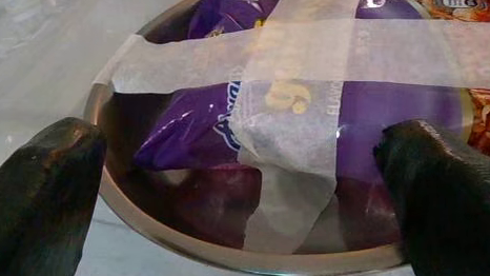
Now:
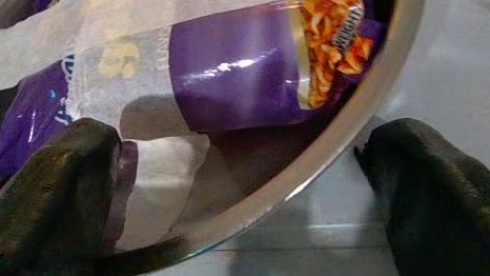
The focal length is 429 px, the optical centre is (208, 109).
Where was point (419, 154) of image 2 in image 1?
on the gripper
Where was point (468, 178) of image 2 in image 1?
on the gripper
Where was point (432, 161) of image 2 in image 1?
on the gripper
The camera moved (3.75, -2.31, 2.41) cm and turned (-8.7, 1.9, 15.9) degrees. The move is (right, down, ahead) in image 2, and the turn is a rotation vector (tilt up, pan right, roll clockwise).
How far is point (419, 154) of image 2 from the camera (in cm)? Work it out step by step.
Same point in image 1: it moves with the camera, so can't triangulate
Estimated depth ≈ 7.9 cm
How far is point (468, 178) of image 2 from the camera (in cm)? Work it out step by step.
Same point in image 1: it moves with the camera, so can't triangulate
Estimated depth ≈ 6.9 cm
